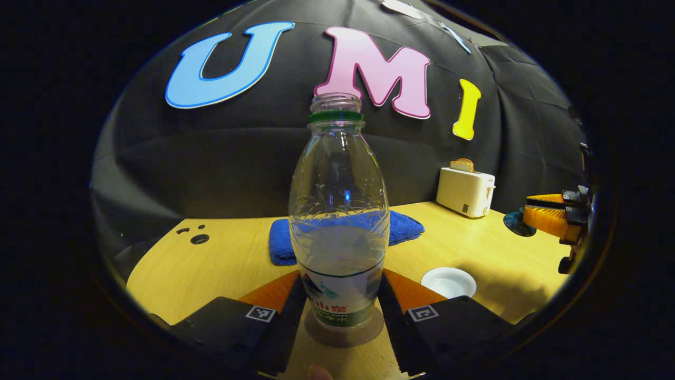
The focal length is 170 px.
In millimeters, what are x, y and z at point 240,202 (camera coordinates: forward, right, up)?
(360, -242, -26)

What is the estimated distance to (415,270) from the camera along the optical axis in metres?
0.234

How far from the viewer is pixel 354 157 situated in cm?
7.9

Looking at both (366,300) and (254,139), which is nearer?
(366,300)

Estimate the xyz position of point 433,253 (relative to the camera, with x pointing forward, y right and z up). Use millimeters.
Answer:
(278, 178, -131)

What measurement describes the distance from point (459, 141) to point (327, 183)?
0.647 meters

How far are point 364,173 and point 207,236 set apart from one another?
389 mm

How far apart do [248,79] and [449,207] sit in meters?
0.697

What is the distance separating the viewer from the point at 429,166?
1.618 ft

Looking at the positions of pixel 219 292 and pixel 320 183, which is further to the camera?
pixel 219 292

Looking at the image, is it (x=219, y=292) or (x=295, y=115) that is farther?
(x=295, y=115)

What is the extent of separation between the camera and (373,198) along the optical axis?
0.274ft

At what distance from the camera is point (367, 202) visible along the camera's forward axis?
0.267ft

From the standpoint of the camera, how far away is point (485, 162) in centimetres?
62.1

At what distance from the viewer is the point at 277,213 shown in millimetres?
404

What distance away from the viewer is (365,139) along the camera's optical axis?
0.381 metres

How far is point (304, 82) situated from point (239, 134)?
0.586 ft

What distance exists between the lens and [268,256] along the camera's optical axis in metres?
0.258

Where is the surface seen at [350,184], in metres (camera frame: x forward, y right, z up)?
(0.078, 0.004, 0.005)

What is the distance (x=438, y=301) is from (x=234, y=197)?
0.421 metres

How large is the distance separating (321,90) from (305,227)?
12.99 inches

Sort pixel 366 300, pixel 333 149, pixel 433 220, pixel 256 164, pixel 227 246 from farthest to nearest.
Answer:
pixel 433 220 > pixel 256 164 > pixel 227 246 > pixel 366 300 > pixel 333 149

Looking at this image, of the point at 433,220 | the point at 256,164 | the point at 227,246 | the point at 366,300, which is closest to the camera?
the point at 366,300
